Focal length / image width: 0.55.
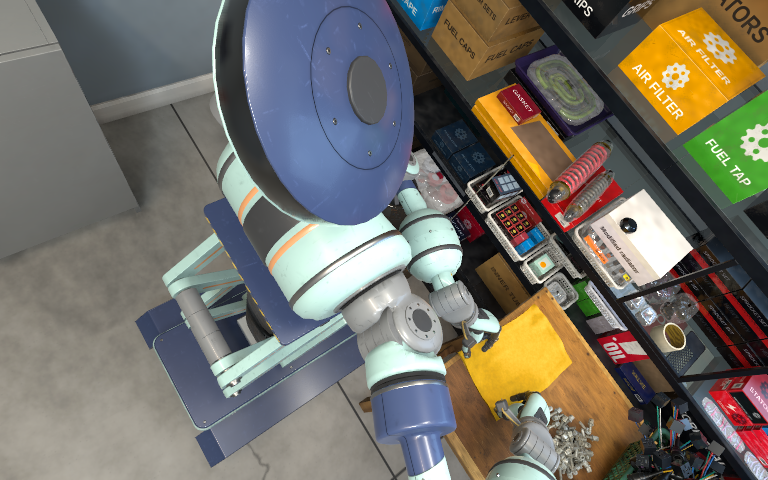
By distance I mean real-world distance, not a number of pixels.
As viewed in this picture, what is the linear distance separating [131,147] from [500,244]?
57.88 inches

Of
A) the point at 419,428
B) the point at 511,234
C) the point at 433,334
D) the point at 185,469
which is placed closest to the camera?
the point at 419,428

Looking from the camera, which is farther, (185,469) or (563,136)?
(185,469)

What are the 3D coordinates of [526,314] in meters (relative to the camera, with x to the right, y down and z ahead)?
(0.358, 0.187, 1.088)

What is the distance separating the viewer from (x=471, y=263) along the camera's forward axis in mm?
1572

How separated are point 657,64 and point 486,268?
2.736 feet

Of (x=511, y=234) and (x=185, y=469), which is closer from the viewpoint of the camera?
(x=511, y=234)

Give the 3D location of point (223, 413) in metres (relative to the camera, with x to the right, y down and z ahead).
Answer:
(-0.475, 0.514, 1.282)

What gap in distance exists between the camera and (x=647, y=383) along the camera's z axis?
1.22 m

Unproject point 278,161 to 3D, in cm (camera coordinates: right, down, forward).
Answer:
(-8.8, -6.5, 36.0)

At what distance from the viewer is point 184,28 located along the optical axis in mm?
1584

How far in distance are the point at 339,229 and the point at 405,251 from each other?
0.11m

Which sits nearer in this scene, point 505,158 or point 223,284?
point 223,284

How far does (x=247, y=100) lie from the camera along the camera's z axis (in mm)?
335

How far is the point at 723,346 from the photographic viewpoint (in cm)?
106.5

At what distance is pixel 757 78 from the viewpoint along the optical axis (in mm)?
800

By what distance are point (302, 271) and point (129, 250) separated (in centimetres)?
128.7

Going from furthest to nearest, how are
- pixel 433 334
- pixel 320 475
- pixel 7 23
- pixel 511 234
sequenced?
1. pixel 320 475
2. pixel 511 234
3. pixel 7 23
4. pixel 433 334

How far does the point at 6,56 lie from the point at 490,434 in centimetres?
128.1

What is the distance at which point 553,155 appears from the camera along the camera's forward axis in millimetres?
1127

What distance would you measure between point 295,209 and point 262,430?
3.847 ft

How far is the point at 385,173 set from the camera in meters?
0.48

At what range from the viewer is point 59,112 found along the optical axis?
3.417ft
